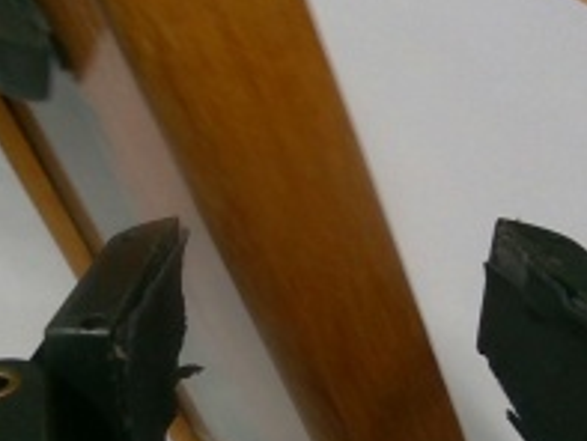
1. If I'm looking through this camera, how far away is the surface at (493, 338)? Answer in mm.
100 millimeters
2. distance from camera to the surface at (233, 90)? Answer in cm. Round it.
8 centimeters
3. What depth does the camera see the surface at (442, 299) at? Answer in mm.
261 millimeters
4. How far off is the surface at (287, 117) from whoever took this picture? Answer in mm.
83 millimeters
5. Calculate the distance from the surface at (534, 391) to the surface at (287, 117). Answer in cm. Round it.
5 centimeters
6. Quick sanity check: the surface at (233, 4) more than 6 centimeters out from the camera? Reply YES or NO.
YES
